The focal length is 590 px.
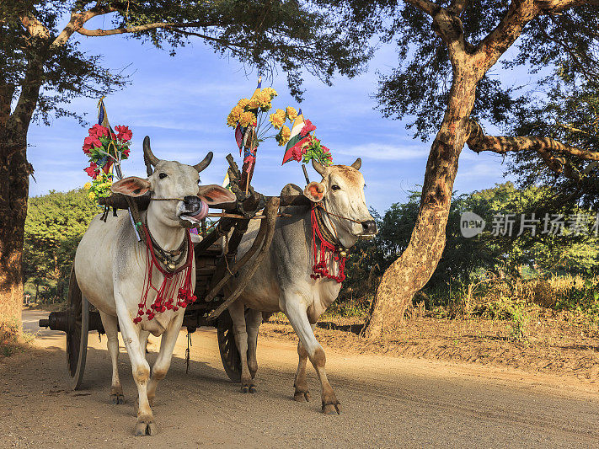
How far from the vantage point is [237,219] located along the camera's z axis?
18.3 feet

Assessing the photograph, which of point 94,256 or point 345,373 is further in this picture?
point 345,373

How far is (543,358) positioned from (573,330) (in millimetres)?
2403

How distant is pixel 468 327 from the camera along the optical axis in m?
11.3

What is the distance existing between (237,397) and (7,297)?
7.08 m

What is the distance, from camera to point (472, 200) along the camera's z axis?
648 inches

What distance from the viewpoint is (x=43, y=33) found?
35.6ft

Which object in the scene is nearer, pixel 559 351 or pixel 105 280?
pixel 105 280

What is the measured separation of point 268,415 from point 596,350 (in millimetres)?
5974

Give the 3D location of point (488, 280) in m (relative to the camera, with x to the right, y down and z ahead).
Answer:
(4.64, 1.37, 14.32)

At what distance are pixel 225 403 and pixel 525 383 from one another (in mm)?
3853

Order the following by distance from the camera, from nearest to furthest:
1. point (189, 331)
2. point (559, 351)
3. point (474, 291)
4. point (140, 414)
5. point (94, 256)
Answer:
point (140, 414) < point (94, 256) < point (189, 331) < point (559, 351) < point (474, 291)

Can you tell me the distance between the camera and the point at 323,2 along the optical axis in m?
13.5

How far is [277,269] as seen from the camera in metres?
5.92

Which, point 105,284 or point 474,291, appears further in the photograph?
point 474,291

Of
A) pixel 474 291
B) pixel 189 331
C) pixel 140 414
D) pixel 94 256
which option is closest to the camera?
pixel 140 414

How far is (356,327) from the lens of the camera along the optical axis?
12.2 m

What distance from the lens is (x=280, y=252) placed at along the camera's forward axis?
19.4 feet

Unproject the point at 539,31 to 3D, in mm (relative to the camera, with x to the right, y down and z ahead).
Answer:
(5897, -4737, 14279)

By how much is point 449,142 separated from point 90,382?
25.3ft

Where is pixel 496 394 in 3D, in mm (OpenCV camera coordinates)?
(2232, 1927, 6590)

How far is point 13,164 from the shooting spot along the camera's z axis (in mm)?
11517

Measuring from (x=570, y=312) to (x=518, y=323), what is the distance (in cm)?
219
